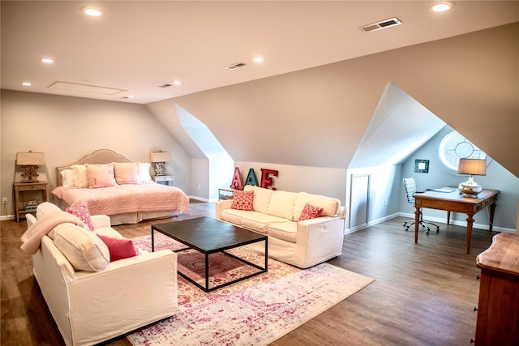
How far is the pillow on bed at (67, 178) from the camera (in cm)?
618.4
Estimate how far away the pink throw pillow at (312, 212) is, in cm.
398.7
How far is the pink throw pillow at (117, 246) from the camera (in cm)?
246.9
